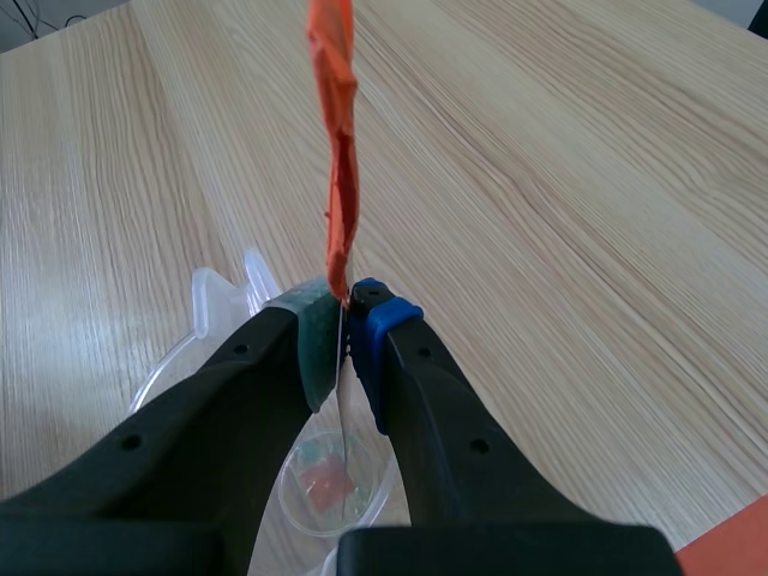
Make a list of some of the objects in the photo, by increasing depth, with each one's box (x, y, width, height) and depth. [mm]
1. clear plastic container: [130, 250, 267, 326], 216 mm
2. red object: [301, 455, 53, 57], 219 mm

